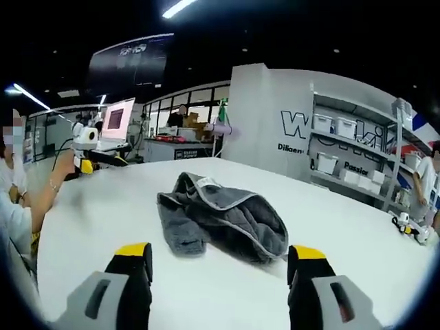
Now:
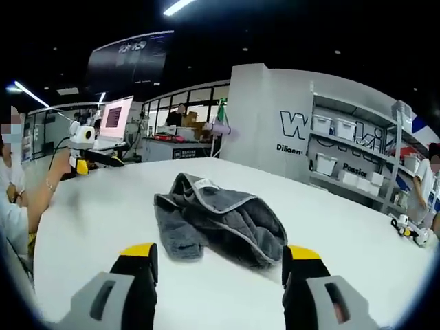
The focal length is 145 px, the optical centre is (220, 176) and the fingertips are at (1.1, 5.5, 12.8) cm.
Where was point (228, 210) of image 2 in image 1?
[229, 207]
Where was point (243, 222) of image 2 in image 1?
[244, 219]
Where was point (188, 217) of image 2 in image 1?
[191, 214]
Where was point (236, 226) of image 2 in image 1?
[237, 222]
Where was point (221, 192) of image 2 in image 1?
[223, 190]
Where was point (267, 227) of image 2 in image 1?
[267, 223]
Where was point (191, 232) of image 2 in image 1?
[194, 228]
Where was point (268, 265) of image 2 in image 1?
[269, 260]
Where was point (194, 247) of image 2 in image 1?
[197, 243]
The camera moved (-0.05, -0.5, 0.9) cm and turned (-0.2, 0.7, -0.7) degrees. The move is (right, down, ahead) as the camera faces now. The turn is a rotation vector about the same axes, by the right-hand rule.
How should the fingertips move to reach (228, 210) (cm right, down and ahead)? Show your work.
Match in image 1: (229, 207)
Lens distortion: small
Corrected for the turn = (229, 207) rotated by (0.2, -0.7, 0.7) degrees = (227, 207)
Disparity in y = 207 − 210 = -3 px, too small to triangulate
Depth ≈ 25.4 cm
Right of the camera = (x − centre x) × depth / focal length = (228 − 220) × 25.4 / 145 = 1.4 cm
Down from the camera = (y − centre y) × depth / focal length = (210 − 176) × 25.4 / 145 = 6.0 cm
From the fingertips = (right, down, depth) − fingertips = (1.4, 6.0, 25.4) − (1.1, 5.5, 12.8) = (0.3, 0.5, 12.6) cm
If I closed now, would that point be between the fingertips? no
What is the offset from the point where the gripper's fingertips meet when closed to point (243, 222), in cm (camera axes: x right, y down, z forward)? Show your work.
Match in image 1: (244, 219)
Lens distortion: small
Corrected for the turn = (244, 219) rotated by (0.2, -0.7, 0.7) degrees = (242, 219)
Disparity in y = 219 − 222 = -3 px, too small to triangulate
Depth ≈ 25.0 cm
Right of the camera ≈ 4.0 cm
Down from the camera ≈ 8.2 cm
From the fingertips = (right, down, depth) − fingertips = (4.0, 8.2, 25.0) − (1.1, 5.5, 12.8) = (2.9, 2.7, 12.2) cm
If I closed now, would that point be between the fingertips? no
